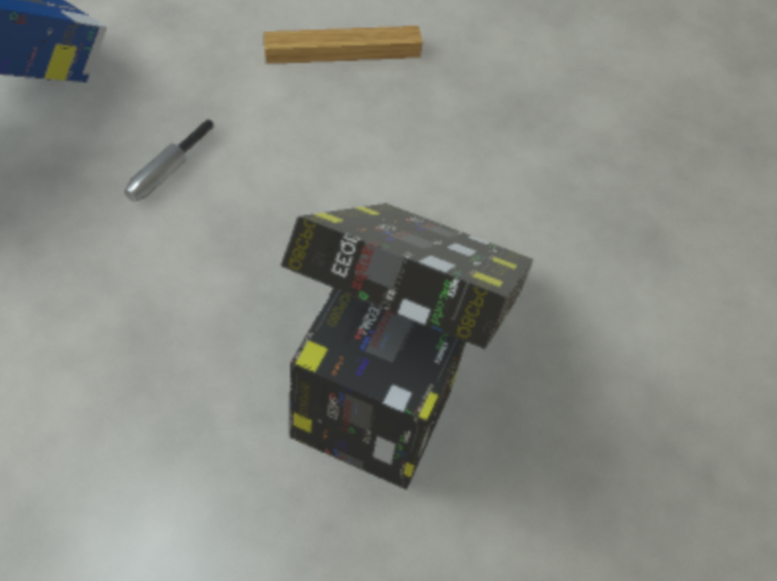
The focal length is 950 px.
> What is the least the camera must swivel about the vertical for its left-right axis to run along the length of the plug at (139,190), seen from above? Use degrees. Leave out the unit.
57
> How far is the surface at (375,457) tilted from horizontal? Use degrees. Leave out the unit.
90
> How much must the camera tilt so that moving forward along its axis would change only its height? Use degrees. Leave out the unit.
35
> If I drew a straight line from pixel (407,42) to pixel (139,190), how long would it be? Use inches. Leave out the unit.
8
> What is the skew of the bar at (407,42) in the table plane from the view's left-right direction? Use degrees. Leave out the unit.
8
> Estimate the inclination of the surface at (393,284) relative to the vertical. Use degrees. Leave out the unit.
45
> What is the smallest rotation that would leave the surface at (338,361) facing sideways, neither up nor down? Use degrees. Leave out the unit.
90
